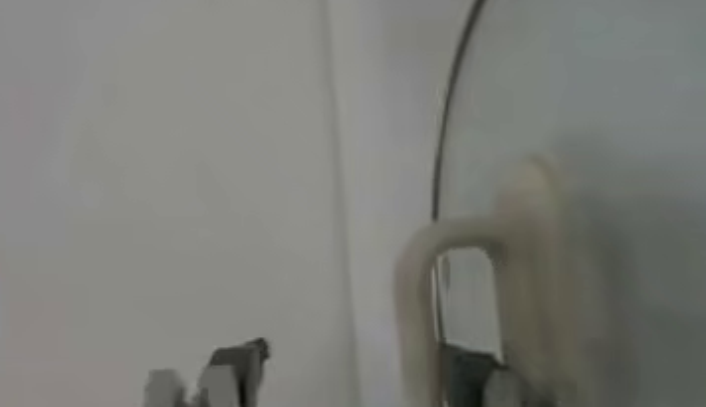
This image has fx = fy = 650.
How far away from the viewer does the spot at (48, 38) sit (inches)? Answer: 19.2 in
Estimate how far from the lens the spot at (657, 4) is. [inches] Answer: 7.2 in
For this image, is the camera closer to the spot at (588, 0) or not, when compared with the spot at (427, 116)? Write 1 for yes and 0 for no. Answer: 1
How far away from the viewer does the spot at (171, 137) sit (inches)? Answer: 20.2 in
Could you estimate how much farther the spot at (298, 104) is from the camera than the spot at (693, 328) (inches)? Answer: 13.6 in
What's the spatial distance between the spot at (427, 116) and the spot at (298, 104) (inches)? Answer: 8.0 in
